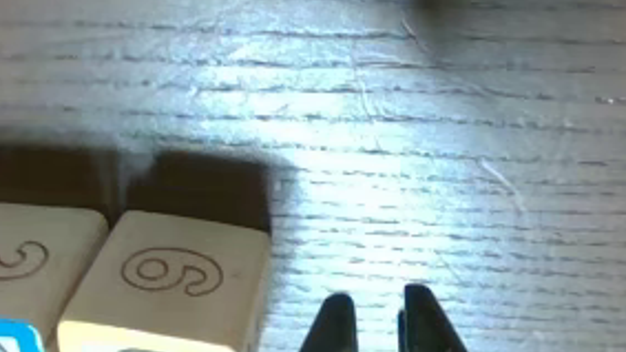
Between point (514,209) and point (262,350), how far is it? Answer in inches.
around 2.6 inches
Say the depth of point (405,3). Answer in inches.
around 4.6 inches
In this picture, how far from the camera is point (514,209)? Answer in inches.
around 5.3 inches
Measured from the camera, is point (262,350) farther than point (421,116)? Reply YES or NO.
YES
